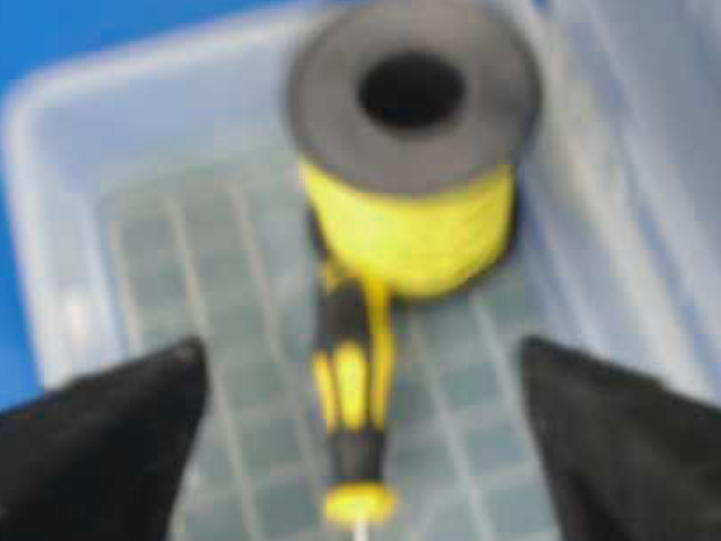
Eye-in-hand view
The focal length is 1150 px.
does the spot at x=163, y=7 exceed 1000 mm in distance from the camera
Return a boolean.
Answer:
False
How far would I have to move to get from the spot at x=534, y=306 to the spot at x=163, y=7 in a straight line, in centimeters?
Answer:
The distance is about 22 cm.
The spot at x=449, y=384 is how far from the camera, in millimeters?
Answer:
412 mm, roughly.
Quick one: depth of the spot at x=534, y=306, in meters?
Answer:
0.42 m.
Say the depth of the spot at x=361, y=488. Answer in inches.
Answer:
15 in or so.
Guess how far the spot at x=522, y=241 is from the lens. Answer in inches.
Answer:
Close to 17 in.
